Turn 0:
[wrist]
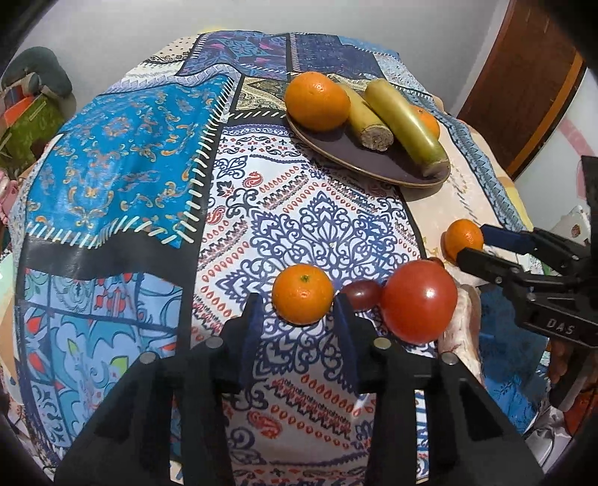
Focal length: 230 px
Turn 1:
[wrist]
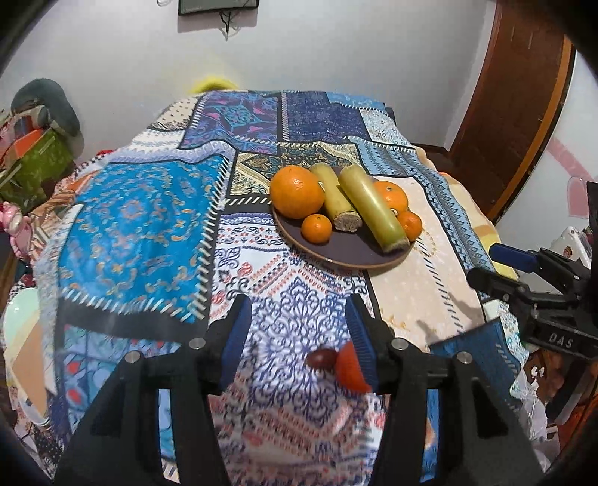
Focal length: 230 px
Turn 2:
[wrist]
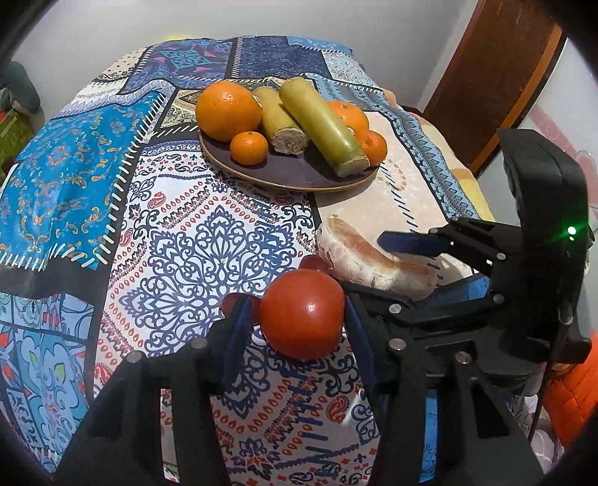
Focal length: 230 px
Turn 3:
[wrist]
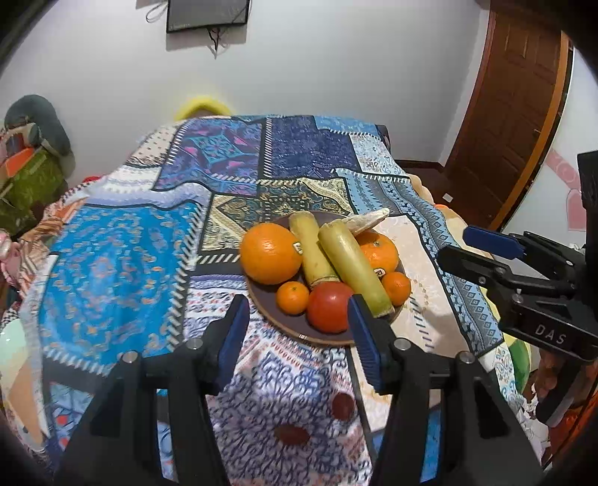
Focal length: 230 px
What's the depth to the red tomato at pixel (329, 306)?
19.9 cm
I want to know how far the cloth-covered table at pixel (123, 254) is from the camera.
22.1 cm
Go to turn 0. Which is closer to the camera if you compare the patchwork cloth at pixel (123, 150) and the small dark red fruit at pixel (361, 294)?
the small dark red fruit
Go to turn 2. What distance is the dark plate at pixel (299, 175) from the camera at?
20.4 cm
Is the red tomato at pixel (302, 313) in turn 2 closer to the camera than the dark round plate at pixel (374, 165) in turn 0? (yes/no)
yes
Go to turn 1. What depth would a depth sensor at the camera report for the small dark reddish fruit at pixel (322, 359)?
17.6 cm
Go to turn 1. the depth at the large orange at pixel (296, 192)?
24.8 cm
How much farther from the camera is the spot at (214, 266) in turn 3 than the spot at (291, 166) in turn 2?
4.7 cm
